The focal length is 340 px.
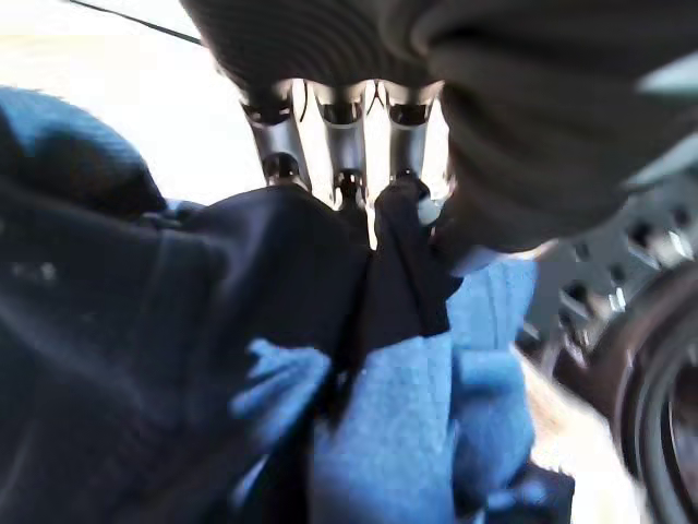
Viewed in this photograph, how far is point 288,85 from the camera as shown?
95 mm

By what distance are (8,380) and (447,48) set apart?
10.0 cm

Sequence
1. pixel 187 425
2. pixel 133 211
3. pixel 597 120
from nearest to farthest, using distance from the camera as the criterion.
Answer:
1. pixel 597 120
2. pixel 187 425
3. pixel 133 211

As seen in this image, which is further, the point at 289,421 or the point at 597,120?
the point at 289,421

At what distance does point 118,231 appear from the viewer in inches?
2.90

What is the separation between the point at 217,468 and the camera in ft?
0.213

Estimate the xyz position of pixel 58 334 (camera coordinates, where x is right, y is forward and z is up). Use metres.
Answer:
(-0.057, 0.066, -0.010)

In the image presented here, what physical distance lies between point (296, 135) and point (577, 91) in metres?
0.095

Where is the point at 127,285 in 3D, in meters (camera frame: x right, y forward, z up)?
(-0.048, 0.072, -0.001)

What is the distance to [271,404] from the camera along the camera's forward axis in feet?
0.229

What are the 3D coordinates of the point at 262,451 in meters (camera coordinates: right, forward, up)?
(-0.019, 0.067, -0.033)

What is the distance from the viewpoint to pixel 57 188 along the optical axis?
3.05 inches

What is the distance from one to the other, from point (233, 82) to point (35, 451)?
9.0cm

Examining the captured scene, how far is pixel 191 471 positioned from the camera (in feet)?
0.214

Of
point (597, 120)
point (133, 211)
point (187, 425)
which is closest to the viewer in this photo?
point (597, 120)

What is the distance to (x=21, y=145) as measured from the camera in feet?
0.234

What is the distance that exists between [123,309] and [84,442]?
0.085ft

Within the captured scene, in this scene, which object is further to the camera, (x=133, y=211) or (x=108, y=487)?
(x=133, y=211)

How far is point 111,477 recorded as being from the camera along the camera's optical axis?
6.3 centimetres

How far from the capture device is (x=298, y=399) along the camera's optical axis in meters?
0.072

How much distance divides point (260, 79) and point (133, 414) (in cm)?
7.6

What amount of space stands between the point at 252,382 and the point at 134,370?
2.2 centimetres
